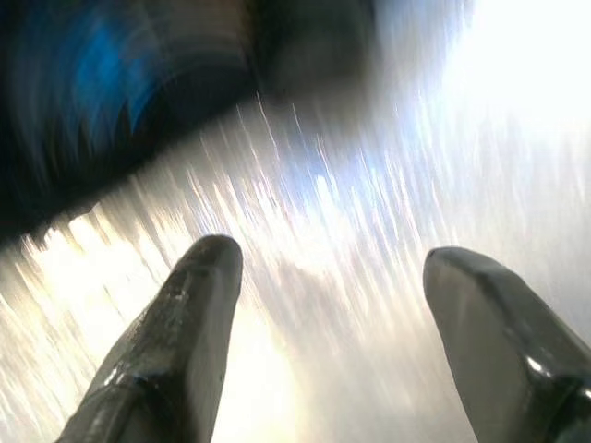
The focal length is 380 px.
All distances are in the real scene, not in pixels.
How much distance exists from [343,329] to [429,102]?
0.341 feet

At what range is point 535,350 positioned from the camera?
6.0 cm

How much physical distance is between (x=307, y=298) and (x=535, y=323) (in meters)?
0.10

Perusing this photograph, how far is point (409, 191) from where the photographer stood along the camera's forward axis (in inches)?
6.20

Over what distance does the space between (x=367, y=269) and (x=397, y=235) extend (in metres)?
0.02

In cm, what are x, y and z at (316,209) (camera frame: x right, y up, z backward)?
(0.8, 0.6, -15.8)

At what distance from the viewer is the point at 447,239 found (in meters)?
0.16

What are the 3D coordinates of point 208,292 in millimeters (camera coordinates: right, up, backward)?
(-17, -13, -70)

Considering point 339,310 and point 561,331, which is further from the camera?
point 339,310

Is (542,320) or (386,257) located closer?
(542,320)

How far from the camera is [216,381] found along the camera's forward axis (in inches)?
3.02

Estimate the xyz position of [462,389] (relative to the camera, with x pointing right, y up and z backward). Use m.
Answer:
(0.037, -0.037, -0.084)

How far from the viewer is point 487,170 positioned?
157 millimetres

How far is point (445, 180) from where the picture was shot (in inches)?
6.21

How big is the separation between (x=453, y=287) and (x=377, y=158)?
8.2 centimetres

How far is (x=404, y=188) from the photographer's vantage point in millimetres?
157

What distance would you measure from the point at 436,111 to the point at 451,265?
92mm

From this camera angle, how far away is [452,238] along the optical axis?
158 mm

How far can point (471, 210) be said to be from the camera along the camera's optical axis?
0.16 meters
